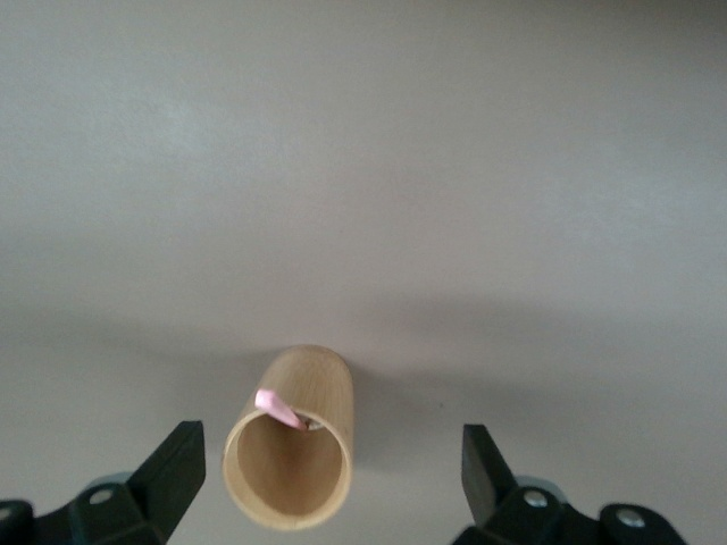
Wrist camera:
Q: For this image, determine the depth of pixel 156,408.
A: Relative to the camera, pixel 156,408 sits at a depth of 15.0 inches.
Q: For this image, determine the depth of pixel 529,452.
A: Relative to the camera, pixel 529,452 sits at a depth of 15.5 inches.
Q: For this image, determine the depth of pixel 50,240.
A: Relative to the camera, pixel 50,240 sits at a depth of 14.1 inches.
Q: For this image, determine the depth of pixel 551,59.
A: Relative to the camera, pixel 551,59 sits at a depth of 13.6 inches.
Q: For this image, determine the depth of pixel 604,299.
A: Relative to the camera, pixel 604,299 sits at a depth of 14.7 inches.
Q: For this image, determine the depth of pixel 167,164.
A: Relative to the camera, pixel 167,164 sits at a depth of 13.8 inches.
